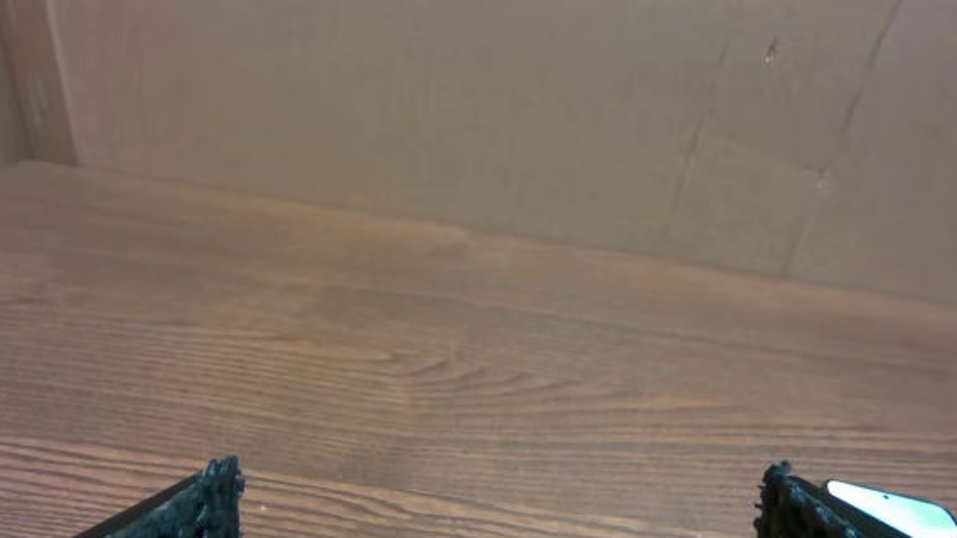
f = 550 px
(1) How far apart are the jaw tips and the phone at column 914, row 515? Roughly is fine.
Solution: Measured from the fingertips, the phone at column 914, row 515 is 35 cm away.
